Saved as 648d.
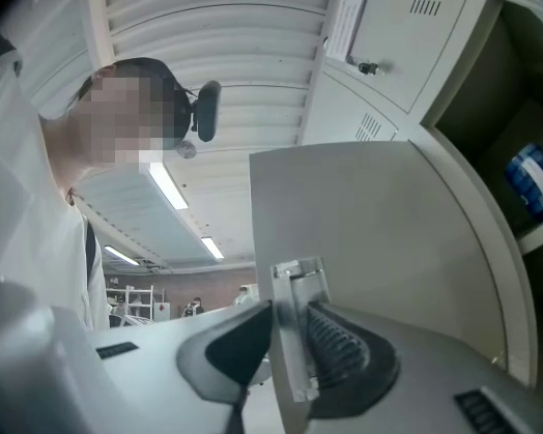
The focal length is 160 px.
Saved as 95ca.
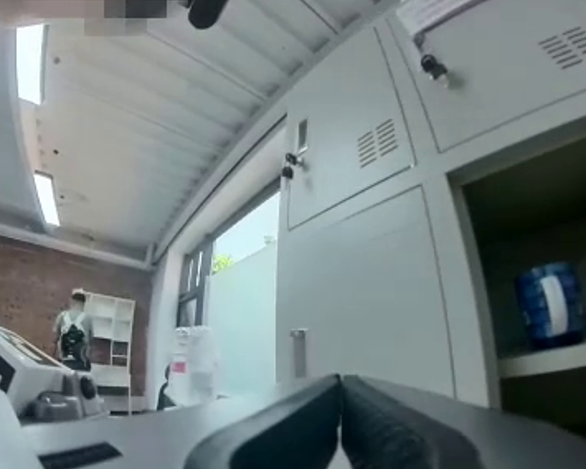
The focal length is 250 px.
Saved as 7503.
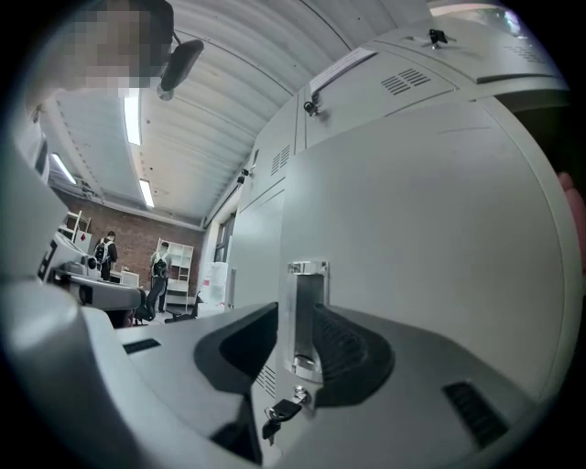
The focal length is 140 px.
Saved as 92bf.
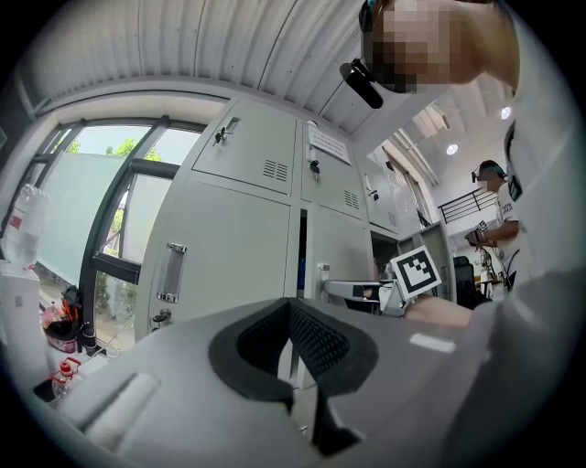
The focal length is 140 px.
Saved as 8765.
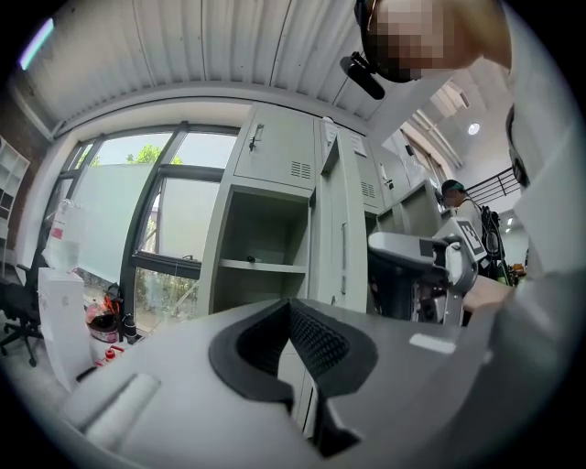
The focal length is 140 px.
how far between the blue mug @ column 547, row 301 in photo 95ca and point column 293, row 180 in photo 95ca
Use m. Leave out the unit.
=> 0.46
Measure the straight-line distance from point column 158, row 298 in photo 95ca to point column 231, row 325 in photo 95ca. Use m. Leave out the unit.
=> 1.83
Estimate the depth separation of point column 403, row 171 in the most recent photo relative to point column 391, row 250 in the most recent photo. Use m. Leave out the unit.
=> 0.54
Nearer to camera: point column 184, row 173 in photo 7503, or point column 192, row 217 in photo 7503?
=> point column 184, row 173 in photo 7503
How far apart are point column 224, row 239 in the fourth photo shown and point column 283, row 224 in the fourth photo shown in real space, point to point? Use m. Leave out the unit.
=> 0.14
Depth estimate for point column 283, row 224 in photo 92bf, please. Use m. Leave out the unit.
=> 0.33
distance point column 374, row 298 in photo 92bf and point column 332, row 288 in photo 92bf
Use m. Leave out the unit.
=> 0.07
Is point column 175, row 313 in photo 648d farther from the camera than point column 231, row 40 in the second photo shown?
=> yep
